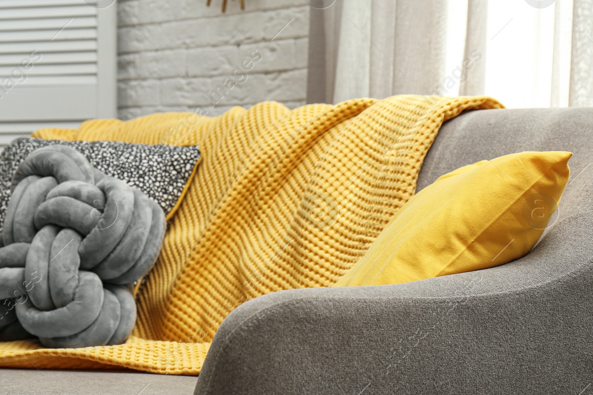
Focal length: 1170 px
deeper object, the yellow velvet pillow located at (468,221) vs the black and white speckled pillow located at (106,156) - The black and white speckled pillow.
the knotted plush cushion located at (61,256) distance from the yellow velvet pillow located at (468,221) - 0.69 meters.
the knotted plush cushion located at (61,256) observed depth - 1.91 meters.
